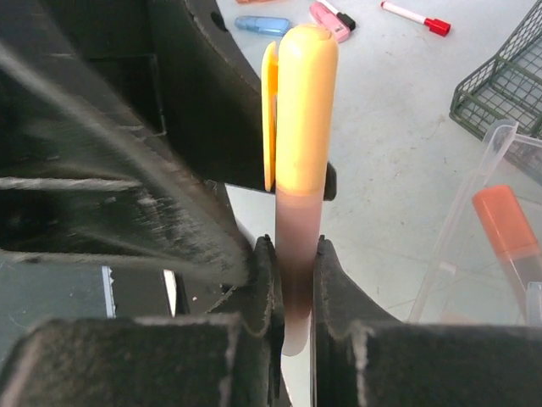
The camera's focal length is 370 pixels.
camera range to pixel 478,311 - 32.3 cm
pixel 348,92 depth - 46.0 cm
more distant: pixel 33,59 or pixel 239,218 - Pixel 239,218
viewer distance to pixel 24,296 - 44.4 cm
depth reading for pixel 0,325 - 43.6 cm
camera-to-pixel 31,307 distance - 43.6 cm
